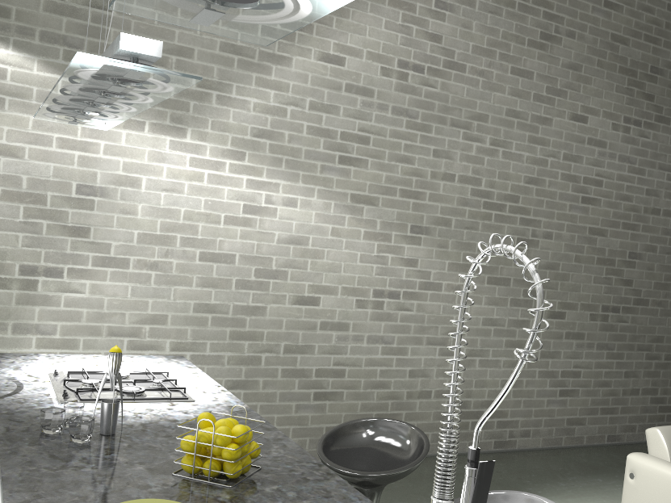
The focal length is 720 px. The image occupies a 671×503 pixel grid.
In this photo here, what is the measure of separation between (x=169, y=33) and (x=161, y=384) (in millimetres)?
2609

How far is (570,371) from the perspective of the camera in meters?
6.39

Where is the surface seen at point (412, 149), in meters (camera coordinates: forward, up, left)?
(5.51, 0.78, -0.59)

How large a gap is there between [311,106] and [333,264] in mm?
1151

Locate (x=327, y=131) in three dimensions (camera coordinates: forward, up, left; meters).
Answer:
(5.19, 0.87, 0.06)

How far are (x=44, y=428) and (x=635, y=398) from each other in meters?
5.96

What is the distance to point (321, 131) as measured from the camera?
16.9 feet

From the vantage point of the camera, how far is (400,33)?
17.7 feet

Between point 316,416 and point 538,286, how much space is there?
177 inches

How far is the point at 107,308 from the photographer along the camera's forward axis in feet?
15.1

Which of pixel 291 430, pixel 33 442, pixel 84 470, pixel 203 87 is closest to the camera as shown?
pixel 84 470

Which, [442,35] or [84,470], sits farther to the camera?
[442,35]

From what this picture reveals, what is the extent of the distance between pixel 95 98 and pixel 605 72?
5278 millimetres

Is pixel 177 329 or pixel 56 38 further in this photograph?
pixel 177 329

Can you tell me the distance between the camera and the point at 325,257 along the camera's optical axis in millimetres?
5241

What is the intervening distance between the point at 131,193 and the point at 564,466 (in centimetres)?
404

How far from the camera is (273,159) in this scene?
16.5 ft

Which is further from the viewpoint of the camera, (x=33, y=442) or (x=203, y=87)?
(x=203, y=87)

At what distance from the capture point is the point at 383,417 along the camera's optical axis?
5.55 metres

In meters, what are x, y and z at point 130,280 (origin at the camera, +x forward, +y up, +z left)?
(4.65, -0.19, 1.31)

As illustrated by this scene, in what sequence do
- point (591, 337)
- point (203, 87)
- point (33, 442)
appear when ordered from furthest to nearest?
point (591, 337)
point (203, 87)
point (33, 442)

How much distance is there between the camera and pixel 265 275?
5047mm

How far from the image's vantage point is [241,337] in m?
5.00
